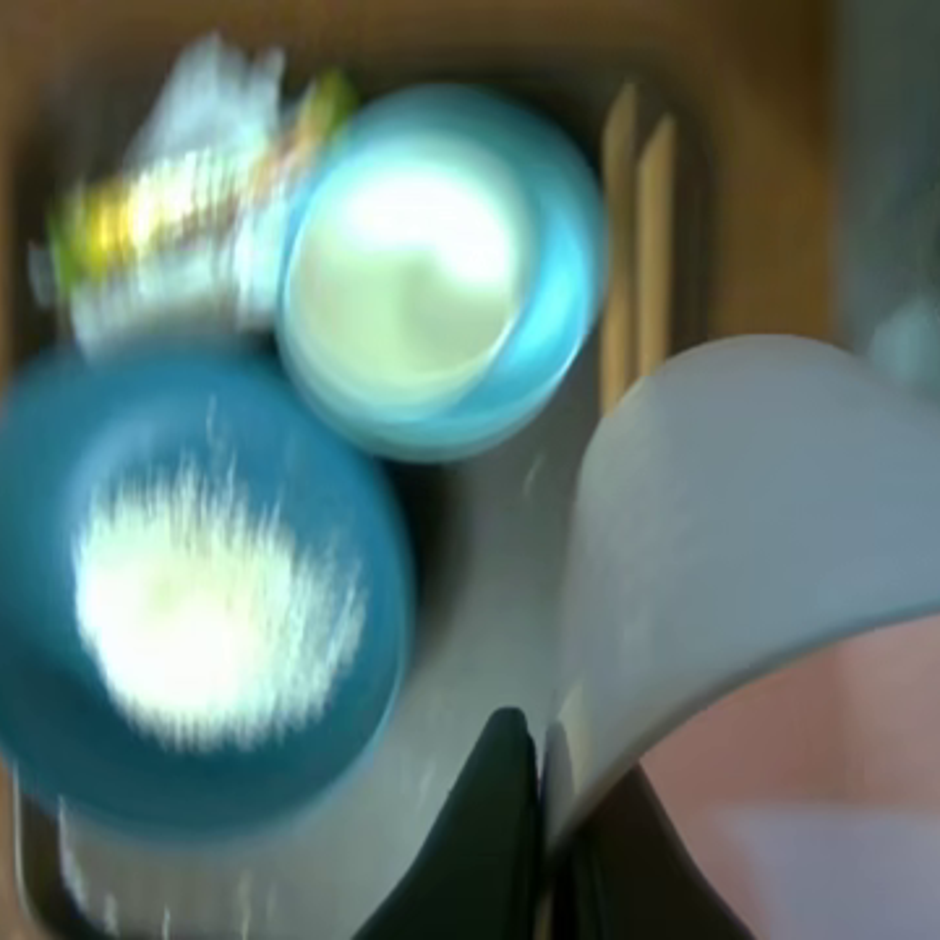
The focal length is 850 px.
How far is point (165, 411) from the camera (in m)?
0.362
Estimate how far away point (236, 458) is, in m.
0.369
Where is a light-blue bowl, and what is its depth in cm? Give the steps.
Position in the image: (103, 426)
Edges: (173, 348), (173, 839)
Size in the image = 839 − 348 = 491 px
True size ≈ 19.9 cm
Depth = focal length × true size / size in the image = 850 × 19.9 / 491 = 34.5 cm
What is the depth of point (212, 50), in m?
0.362
